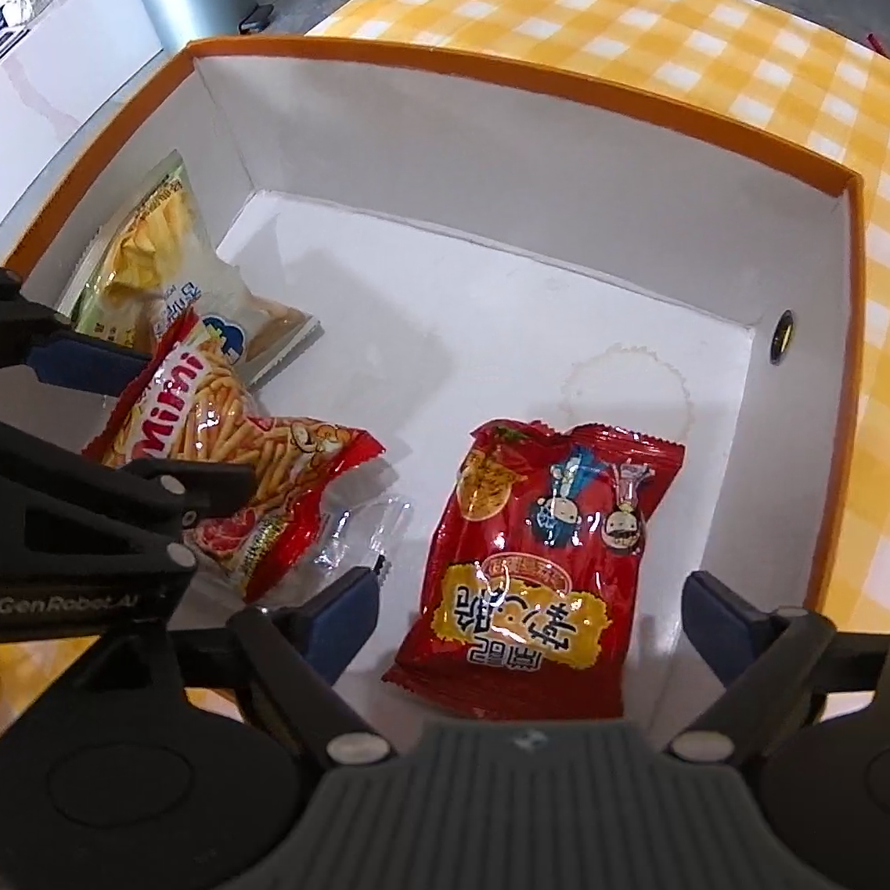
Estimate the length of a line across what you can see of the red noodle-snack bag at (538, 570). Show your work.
True span ≈ 7.5 cm
Edges: (431, 544), (636, 594)
Span in the image = sqrt((636 - 431)^2 + (594 - 544)^2) = 211 px
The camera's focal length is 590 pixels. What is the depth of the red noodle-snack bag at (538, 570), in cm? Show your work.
Distance from the camera = focal length * true span / span in the image = 590 * 7.5 / 211 = 21.0 cm
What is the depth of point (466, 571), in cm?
20.3
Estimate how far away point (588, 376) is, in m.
0.26
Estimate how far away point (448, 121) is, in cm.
20.6
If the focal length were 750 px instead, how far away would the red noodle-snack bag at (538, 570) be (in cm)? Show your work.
Distance from the camera = focal length * true span / span in the image = 750 * 7.5 / 211 = 26.7 cm
